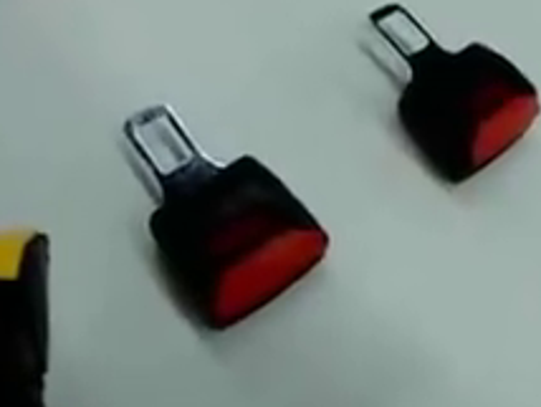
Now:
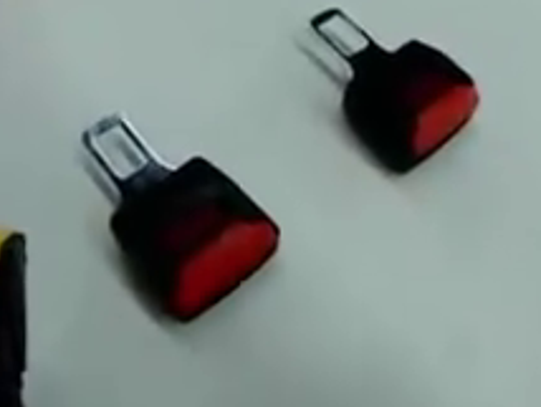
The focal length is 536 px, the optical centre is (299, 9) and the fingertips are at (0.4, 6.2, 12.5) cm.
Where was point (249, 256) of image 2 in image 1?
[294, 263]
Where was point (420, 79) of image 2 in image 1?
[483, 85]
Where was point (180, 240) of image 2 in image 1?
[223, 245]
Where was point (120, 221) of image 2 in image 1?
[160, 219]
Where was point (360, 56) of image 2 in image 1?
[420, 56]
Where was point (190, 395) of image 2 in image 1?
[220, 403]
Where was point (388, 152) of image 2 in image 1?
[444, 160]
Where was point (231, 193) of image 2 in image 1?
[280, 196]
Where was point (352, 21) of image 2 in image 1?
[413, 18]
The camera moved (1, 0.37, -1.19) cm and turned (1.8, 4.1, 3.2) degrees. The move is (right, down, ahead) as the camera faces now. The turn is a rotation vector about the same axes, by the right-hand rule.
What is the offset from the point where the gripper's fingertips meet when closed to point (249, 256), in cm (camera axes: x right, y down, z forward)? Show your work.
In image 1: (294, 263)
Lens distortion: significant, but it mostly cancels in the depth
Corrected for the turn = (294, 263) rotated by (-1.8, -4.1, -3.2) degrees = (270, 286)
Parallax in y = 286 − 256 = 30 px
Pixels from centre = 286 − 9 = 277 px
Depth = (focal length × move down − pixels from centre × move ahead) ÷ parallax = (536 × 0.37 − 277 × (-1.19)) ÷ 30 = (198.32 − (-329.63)) ÷ 30 = 527.95 ÷ 30 = 17.6 cm
Right of the camera ≈ -1.8 cm
Down from the camera ≈ 8.8 cm
From the fingertips = (right, down, depth) − fingertips = (-1.8, 8.8, 17.6) − (0.4, 6.2, 12.5) = (-2.2, 2.6, 5.1) cm
If I closed now, would that point be between the fingertips? no
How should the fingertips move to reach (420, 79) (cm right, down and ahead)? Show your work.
In image 1: (483, 85)
Lens distortion: too large to triangulate
Estimated depth ≈ 22.3 cm
Right of the camera ≈ 5.2 cm
Down from the camera ≈ 3.0 cm
From the fingertips = (right, down, depth) − fingertips = (5.2, 3.0, 22.3) − (0.4, 6.2, 12.5) = (4.8, -3.2, 9.8) cm
If I closed now, would that point be between the fingertips? no
